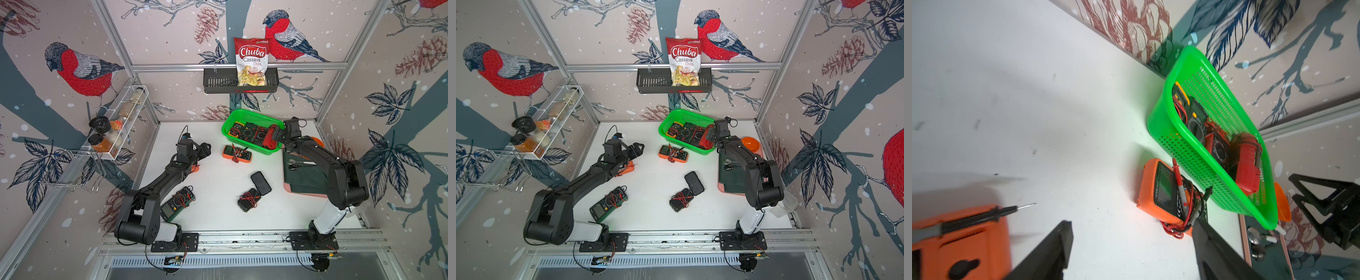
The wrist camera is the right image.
How far above or below the gripper's pointing line does the face-down orange multimeter at column 960, row 242 sit in the in-hand camera (mm)? -> 32 millimetres down
how far forward must the claw go to be level with the face-down orange multimeter at column 960, row 242
Use mm. -> ~10 millimetres
Gripper needs to go left or right to reach the face-down orange multimeter at column 960, row 242? -> left
